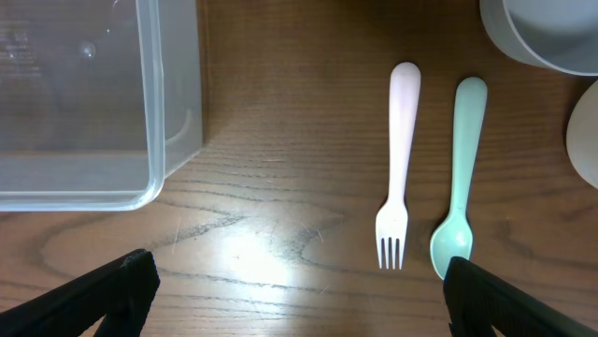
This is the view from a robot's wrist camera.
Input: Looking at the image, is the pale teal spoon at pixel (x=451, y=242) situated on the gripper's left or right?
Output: right
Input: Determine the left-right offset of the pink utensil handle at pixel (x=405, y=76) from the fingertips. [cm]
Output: 7.9 to the right
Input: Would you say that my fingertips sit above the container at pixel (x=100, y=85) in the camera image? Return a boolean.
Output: False
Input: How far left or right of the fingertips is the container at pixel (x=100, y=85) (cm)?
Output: 15.4 to the left
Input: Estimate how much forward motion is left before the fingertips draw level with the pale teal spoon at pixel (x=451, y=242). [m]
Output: 0.127
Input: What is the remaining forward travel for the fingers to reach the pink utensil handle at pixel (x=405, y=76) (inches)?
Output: 6.1
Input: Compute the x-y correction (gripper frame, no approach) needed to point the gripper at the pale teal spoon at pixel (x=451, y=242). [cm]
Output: 12.6 to the right / 8.7 down
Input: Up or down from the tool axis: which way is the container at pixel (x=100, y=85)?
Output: up
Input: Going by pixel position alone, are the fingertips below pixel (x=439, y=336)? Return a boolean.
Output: False
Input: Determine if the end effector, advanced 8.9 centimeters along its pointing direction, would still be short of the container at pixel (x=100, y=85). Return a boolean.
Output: True
